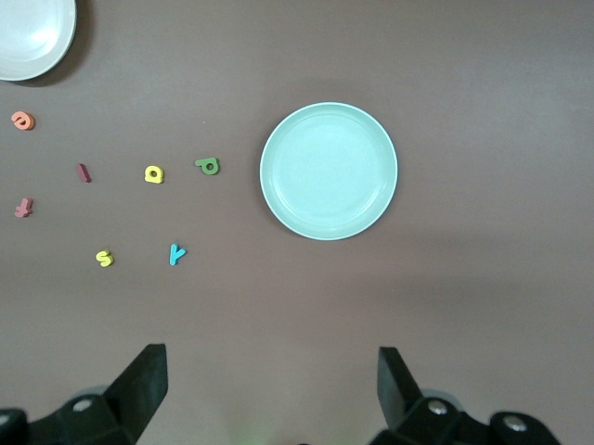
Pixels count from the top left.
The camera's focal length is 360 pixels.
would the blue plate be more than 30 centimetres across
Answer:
No.
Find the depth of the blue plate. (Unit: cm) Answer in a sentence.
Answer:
The distance from the camera to the blue plate comes out to 53.7 centimetres.
